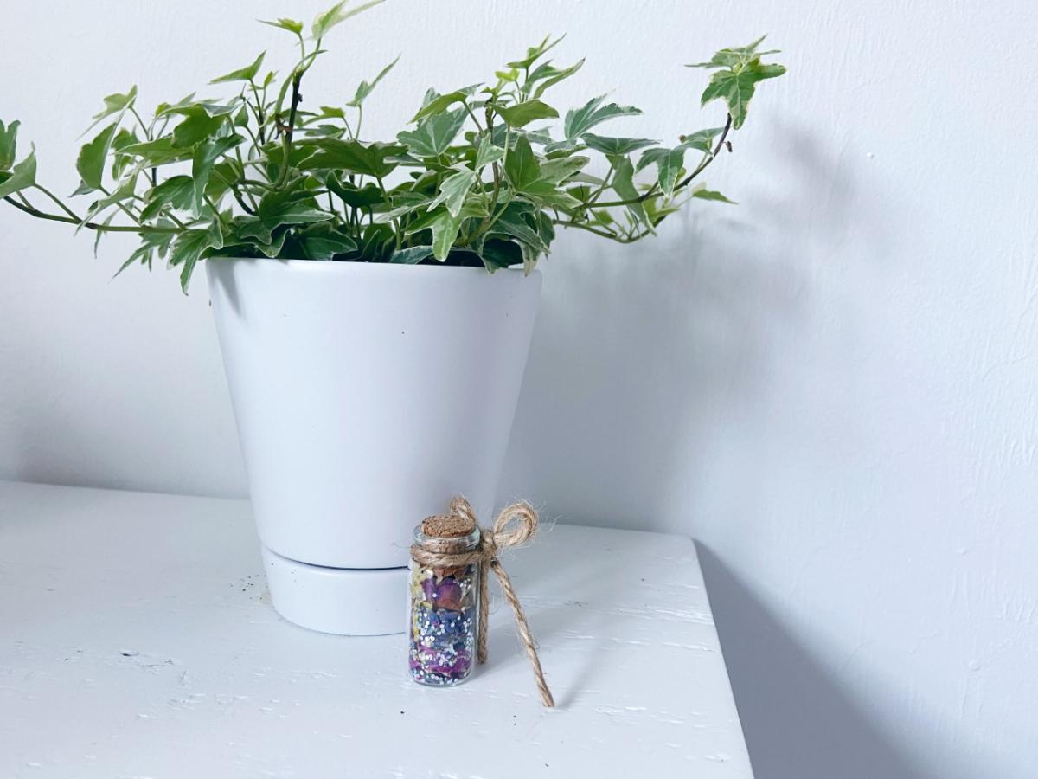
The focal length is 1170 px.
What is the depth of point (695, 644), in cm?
45.8
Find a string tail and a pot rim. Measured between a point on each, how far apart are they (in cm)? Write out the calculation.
String tail: pixel (523, 634), depth ≈ 41.7 cm
Pot rim: pixel (358, 266), depth ≈ 40.3 cm
Offset in the image plane ≈ 14.1 cm
Depth offset = 41.7 - 40.3 = 1.4 cm
Straight-line distance = √(offset in the image plane² + depth offset²) = √(14.1² + 1.4²) = 14.2 cm
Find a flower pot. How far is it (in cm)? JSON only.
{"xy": [365, 416], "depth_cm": 42.1}
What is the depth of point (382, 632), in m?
0.457
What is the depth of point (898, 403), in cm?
56.6
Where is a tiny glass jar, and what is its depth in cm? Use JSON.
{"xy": [443, 604], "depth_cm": 41.3}
